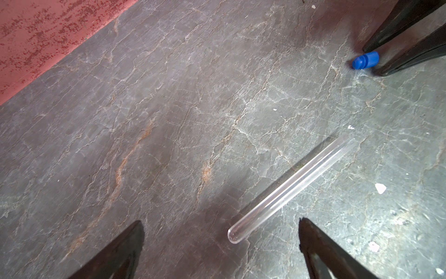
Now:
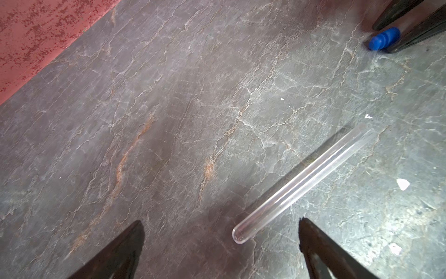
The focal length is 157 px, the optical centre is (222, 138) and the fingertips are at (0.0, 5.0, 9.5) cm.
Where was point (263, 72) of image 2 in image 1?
[257, 85]
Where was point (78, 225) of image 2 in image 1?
[76, 227]
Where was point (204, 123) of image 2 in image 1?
[202, 130]
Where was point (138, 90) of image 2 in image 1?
[139, 97]
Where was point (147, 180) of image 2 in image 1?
[146, 183]
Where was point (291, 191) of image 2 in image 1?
[282, 194]
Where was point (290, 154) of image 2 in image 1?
[281, 160]
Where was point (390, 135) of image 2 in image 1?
[369, 144]
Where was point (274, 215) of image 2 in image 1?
[266, 216]
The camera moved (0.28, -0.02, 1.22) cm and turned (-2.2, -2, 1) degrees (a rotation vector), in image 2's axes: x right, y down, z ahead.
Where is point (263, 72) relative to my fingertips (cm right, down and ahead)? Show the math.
Match in image 1: (257, 85)
Lens distortion: small
Corrected for the turn = (257, 85) rotated by (2.2, 2, -1) degrees = (262, 77)
Parallax in y = 77 - 72 = 5 px, too small to triangulate
Estimated depth ~ 18.9 cm
Right of the camera ~ 5.0 cm
Down from the camera ~ -7.4 cm
Offset = (right, down, depth) - fingertips = (5.0, -7.4, 18.9) - (0.0, 5.0, 9.5) = (5.0, -12.4, 9.4) cm
Is that point where the fingertips would close? no
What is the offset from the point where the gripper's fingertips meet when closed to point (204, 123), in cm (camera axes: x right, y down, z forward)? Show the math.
Match in image 1: (202, 130)
Lens distortion: small
Corrected for the turn = (202, 130) rotated by (2.2, 2, -1) degrees = (207, 124)
Parallax in x = 207 - 204 = 3 px, too small to triangulate
Estimated depth ~ 18.6 cm
Right of the camera = (x - centre x) * depth / focal length = (204 - 222) * 18.6 / 157 = -2.1 cm
Down from the camera = (y - centre y) * depth / focal length = (123 - 138) * 18.6 / 157 = -1.8 cm
Offset = (right, down, depth) - fingertips = (-2.1, -1.8, 18.6) - (0.0, 5.0, 9.5) = (-2.1, -6.8, 9.1) cm
Is that point where the fingertips would close? no
